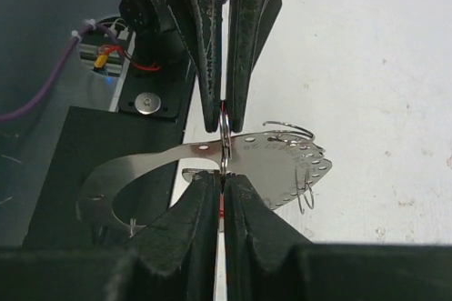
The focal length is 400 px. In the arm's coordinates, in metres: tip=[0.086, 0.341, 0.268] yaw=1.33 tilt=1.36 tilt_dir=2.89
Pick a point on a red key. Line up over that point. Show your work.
Red key: pixel (221, 110)
Going straight down, the gripper lands at: (203, 281)
Error right in the picture: about -0.001 m
Error up in the picture: about 0.024 m
Picture right, in the arm's axes = (cos(yaw), sin(yaw)) = (cos(1.33), sin(1.33)) = (0.238, 0.971)
Picture up, in the arm's axes = (-sin(yaw), cos(yaw)) = (-0.971, 0.238)
Move = error right * picture right + error up * picture up = -0.001 * (0.238, 0.971) + 0.024 * (-0.971, 0.238) = (-0.024, 0.005) m
New position = tip + move = (0.086, 0.341) + (-0.024, 0.005) = (0.062, 0.346) m
Length of the move = sqrt((-0.024)^2 + 0.005^2) = 0.025 m
Lined up before the move (within 0.02 m)? 0.025 >= 0.02, so no
